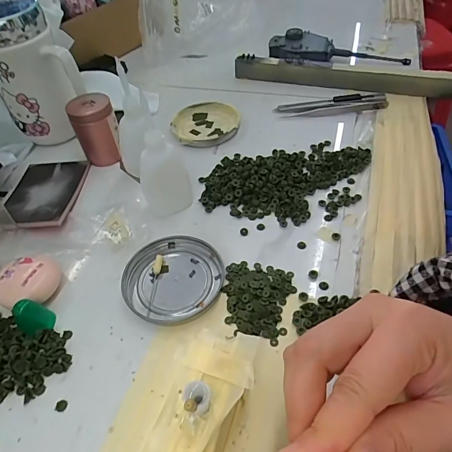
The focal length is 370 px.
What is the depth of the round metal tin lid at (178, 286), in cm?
29.8
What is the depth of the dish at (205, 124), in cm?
43.9
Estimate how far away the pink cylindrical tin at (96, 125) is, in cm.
39.6
